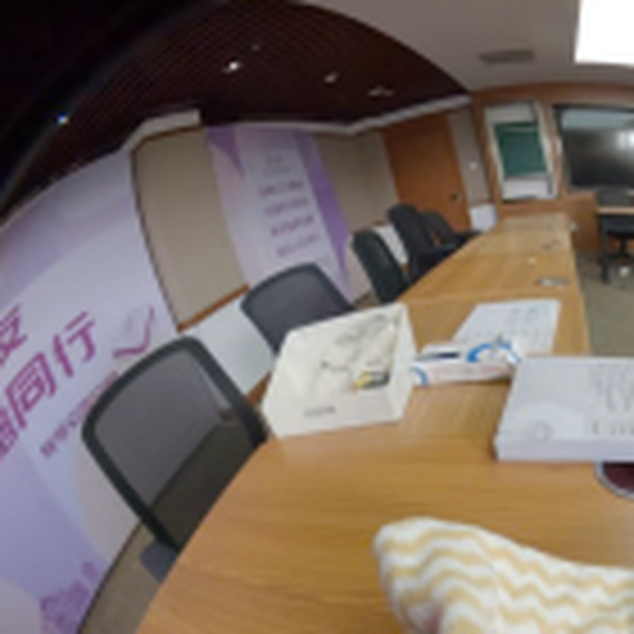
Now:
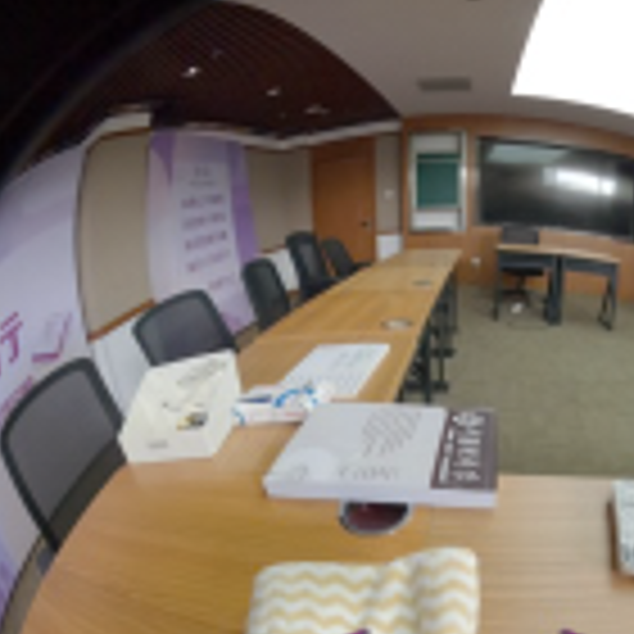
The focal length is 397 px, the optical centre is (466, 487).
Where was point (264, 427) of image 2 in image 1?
[456, 386]
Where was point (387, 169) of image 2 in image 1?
[466, 143]
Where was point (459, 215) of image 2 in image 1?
[548, 182]
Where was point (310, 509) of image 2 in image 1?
[558, 471]
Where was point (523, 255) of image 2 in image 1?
[627, 218]
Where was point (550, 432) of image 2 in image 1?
out of view
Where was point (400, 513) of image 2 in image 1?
out of view
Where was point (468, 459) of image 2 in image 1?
out of view
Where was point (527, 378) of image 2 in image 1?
out of view
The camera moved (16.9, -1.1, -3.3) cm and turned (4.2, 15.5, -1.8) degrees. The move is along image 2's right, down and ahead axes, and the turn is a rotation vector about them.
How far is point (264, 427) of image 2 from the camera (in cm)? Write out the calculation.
Match in image 1: (456, 386)
Lens distortion: too large to triangulate
Depth ≈ 59.2 cm
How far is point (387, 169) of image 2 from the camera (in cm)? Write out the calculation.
Match in image 1: (466, 143)
Lens distortion: too large to triangulate
Depth ≈ 396.9 cm
